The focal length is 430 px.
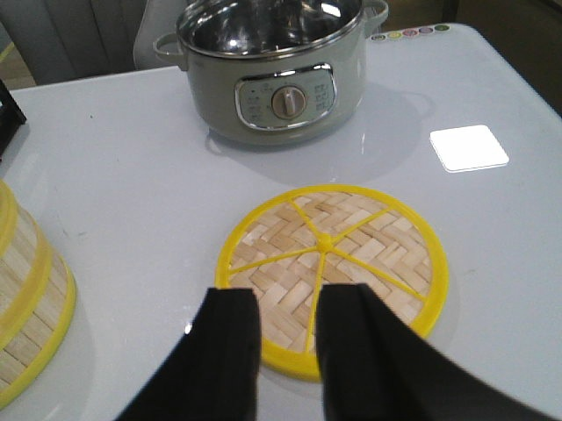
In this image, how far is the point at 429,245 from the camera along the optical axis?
1.375 feet

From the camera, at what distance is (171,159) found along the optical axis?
0.597 meters

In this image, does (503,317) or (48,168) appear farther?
(48,168)

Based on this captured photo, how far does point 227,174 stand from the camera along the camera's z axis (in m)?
0.562

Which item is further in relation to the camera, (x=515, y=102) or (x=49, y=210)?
(x=515, y=102)

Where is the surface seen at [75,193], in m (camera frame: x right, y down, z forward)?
(-0.265, -0.009, 0.569)

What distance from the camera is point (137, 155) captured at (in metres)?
0.612

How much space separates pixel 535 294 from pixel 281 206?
256mm

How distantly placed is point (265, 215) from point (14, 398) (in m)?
0.282

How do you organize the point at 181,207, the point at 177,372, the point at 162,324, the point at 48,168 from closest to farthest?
the point at 177,372 → the point at 162,324 → the point at 181,207 → the point at 48,168

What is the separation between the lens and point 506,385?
343 millimetres

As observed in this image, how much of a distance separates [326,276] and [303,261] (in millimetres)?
27

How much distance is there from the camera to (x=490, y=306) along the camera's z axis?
0.392m

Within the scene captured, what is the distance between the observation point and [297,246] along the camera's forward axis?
41.9cm

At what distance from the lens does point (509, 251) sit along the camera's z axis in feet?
1.412

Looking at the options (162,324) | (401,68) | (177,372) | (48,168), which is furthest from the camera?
(401,68)

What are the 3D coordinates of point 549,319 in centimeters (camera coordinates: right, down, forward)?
(23.4, 10.3, 37.7)

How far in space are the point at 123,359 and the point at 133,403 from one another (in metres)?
0.361

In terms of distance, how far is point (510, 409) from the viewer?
0.214 feet

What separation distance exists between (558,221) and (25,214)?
1.725 feet

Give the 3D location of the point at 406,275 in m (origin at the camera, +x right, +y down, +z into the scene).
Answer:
(0.115, 0.068, 0.391)

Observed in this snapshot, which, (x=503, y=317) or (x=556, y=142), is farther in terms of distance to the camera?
(x=556, y=142)

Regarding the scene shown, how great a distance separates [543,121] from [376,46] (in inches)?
12.14
